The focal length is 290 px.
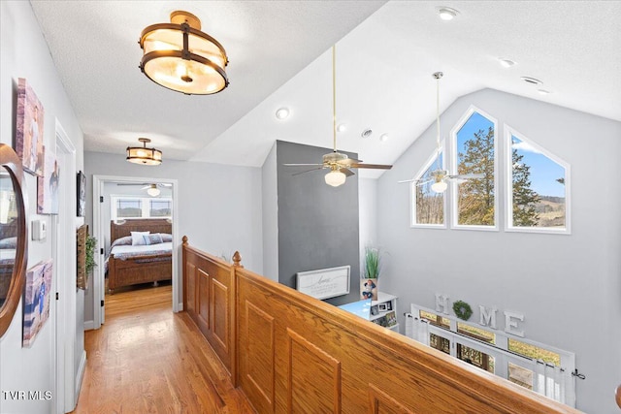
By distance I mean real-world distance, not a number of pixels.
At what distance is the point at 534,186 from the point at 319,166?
12.1ft

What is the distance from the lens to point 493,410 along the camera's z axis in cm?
81

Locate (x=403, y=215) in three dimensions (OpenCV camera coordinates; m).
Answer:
(2.15, 0.20, 6.64)

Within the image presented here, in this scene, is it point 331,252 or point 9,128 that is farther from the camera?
point 331,252

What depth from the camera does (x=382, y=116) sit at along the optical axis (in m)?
5.09

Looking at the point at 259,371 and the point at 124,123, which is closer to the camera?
the point at 259,371

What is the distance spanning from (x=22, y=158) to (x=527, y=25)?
106 inches

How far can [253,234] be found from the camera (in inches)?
203

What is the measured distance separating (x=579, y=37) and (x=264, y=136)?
366 centimetres

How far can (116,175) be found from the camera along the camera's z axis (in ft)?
13.7

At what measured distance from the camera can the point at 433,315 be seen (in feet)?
19.6

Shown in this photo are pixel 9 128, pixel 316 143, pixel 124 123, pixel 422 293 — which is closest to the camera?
pixel 9 128

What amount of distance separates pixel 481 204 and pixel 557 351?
8.16 feet

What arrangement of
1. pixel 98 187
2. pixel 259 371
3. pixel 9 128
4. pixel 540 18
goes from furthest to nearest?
pixel 98 187 > pixel 259 371 > pixel 540 18 > pixel 9 128

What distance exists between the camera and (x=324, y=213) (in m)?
5.32

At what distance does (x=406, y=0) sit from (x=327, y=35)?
128cm

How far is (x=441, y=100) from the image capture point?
5.43 metres

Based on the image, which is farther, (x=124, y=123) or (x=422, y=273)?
(x=422, y=273)

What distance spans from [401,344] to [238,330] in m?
1.83

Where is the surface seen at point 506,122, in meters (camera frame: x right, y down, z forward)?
(3.34, -1.44, 4.89)

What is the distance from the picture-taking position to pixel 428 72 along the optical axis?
4410mm

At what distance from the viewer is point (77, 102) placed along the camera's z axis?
2260 mm

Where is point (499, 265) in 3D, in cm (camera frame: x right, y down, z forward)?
(327, 101, 496)
